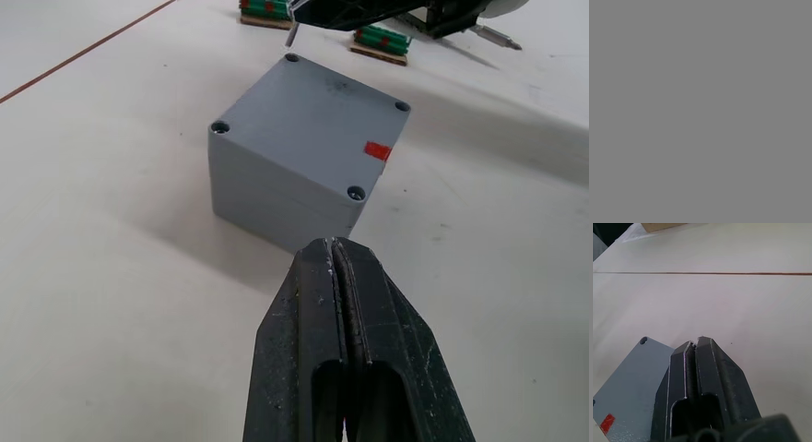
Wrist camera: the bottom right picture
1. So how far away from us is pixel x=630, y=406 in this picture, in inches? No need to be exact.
4 in, roughly.
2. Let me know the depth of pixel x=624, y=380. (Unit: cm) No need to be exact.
Around 13 cm.
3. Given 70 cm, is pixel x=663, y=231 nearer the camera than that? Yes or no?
Yes.
